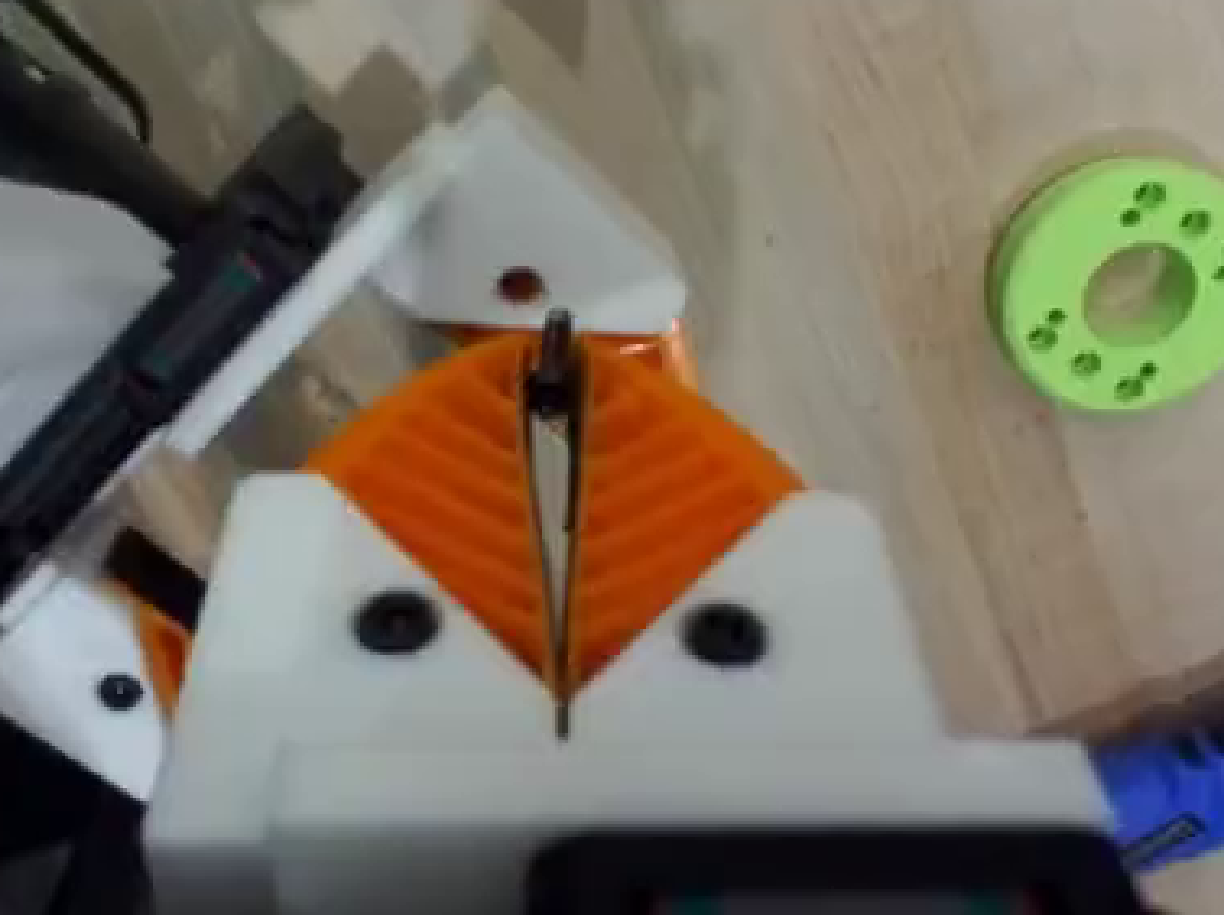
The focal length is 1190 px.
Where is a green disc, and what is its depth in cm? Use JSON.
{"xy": [1134, 254], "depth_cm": 41.1}
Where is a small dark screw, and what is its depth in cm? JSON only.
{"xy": [722, 627], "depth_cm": 13.2}
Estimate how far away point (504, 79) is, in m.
0.39
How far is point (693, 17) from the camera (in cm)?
38.6
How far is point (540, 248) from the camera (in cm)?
22.2
